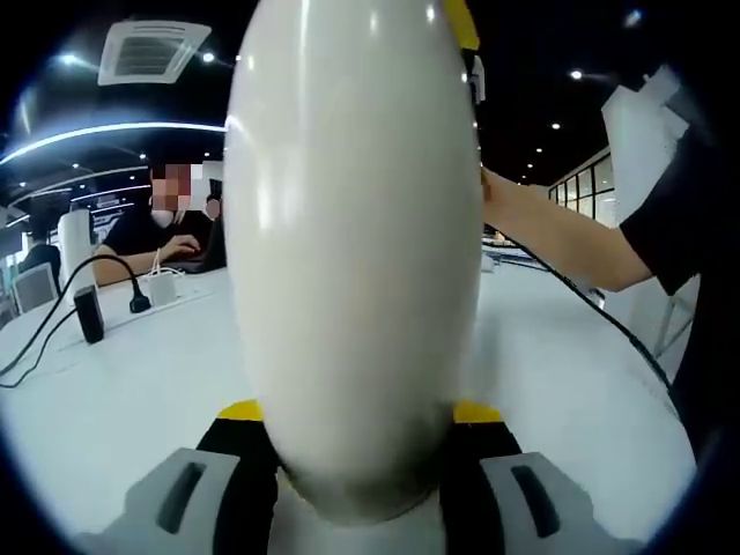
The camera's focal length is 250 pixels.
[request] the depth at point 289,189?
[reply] 3.9cm
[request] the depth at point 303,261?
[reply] 4.1cm
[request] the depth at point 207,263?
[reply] 47.8cm
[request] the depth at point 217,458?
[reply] 4.8cm
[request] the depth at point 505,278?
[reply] 38.6cm
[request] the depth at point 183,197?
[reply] 65.3cm
